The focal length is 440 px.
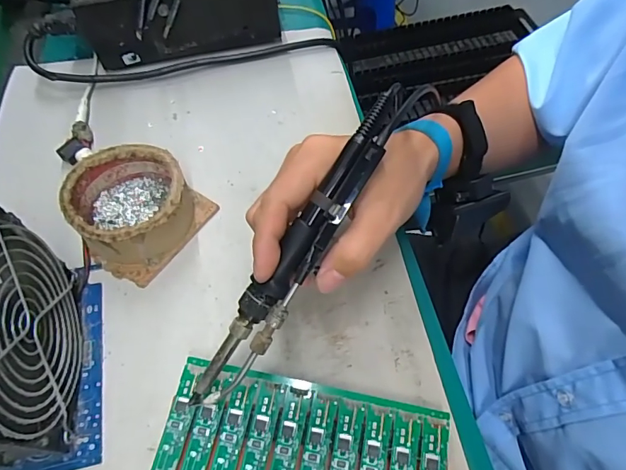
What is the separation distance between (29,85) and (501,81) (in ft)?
1.452

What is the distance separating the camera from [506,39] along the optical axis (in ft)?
2.740

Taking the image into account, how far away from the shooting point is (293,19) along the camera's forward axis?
18.81 inches

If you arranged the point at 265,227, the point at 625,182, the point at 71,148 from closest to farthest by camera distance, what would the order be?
the point at 265,227 < the point at 625,182 < the point at 71,148

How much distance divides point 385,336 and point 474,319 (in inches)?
8.60

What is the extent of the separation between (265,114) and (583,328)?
31.3cm

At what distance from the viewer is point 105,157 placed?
330mm

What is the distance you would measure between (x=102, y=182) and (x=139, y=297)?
102 mm

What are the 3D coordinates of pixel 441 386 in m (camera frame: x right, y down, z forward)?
(0.083, 0.098, 0.283)

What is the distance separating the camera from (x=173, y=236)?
32.4cm

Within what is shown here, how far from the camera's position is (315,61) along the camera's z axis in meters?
0.436

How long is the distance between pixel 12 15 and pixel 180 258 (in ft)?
1.236

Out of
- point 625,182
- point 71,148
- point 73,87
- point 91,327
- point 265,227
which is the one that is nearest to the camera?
point 265,227

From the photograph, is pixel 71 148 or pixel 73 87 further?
pixel 73 87

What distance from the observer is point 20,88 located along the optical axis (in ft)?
1.407

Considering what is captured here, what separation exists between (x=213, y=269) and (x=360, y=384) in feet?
0.440

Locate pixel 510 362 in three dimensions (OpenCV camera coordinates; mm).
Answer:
(175, 113, 388)

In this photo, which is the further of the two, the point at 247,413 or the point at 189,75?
the point at 189,75

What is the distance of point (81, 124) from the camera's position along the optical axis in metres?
0.382

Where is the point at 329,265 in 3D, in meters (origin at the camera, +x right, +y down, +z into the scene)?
(0.010, 0.017, 0.253)

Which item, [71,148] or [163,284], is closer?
[163,284]

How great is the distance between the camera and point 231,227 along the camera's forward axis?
0.346 m

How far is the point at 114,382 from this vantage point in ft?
0.945
